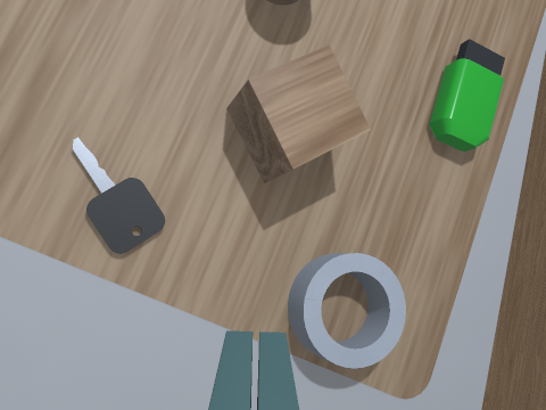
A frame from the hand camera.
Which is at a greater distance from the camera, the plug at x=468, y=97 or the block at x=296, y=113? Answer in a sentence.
Of the plug at x=468, y=97 and the block at x=296, y=113, the one with the larger depth is the plug.

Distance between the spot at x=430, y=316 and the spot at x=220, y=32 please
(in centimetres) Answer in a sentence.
The distance separating the spot at x=430, y=316 and the spot at x=220, y=32 is roughly 16.7 cm.

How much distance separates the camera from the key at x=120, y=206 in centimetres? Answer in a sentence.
The camera's distance to the key at x=120, y=206 comes out to 19.8 cm.

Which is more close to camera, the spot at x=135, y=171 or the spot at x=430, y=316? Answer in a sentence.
Of the spot at x=135, y=171 and the spot at x=430, y=316, the lower depth value goes to the spot at x=135, y=171.

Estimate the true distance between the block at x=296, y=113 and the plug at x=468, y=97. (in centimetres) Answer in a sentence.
The actual distance between the block at x=296, y=113 and the plug at x=468, y=97 is close to 10.1 cm.

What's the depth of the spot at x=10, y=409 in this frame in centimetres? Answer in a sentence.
The spot at x=10, y=409 sits 18.2 cm from the camera.

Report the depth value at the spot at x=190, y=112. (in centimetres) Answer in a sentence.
The depth of the spot at x=190, y=112 is 21.5 cm.

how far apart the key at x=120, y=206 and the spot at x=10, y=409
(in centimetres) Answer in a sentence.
From the key at x=120, y=206 to the spot at x=10, y=409 it is 8.6 cm.

